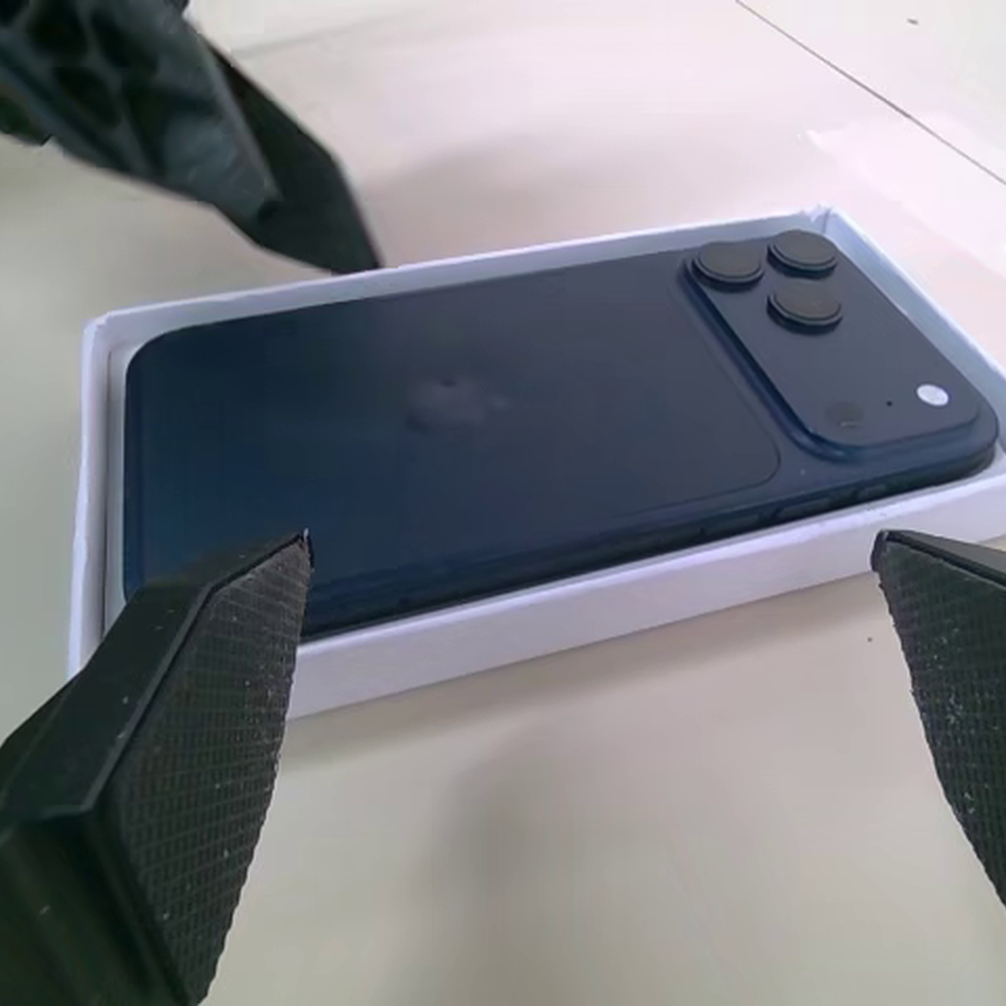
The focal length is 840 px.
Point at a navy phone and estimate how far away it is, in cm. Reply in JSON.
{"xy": [470, 441], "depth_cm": 15.6}
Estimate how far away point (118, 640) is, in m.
0.069
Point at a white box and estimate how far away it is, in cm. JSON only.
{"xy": [474, 638], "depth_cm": 14.0}
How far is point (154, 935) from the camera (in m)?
0.061
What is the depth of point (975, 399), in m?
0.167
